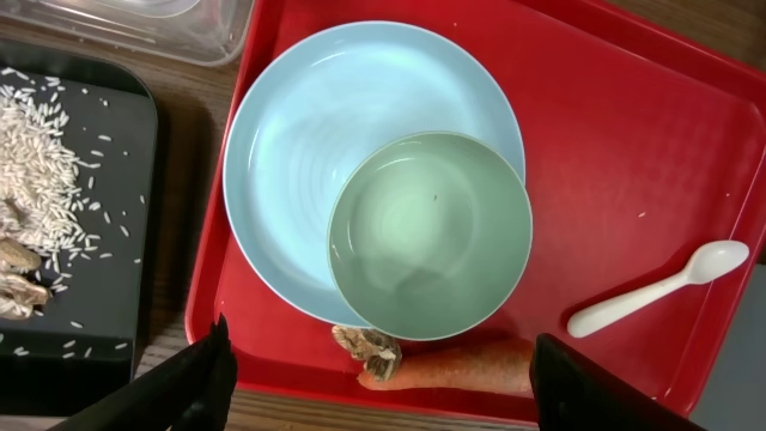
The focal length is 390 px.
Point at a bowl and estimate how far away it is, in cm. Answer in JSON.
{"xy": [429, 237], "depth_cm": 26.3}
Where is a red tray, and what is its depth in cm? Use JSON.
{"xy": [637, 107], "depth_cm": 27.9}
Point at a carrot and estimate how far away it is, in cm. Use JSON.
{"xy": [487, 366], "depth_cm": 26.5}
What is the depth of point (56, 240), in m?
0.22
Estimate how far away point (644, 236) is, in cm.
30.0
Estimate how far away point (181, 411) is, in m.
0.07
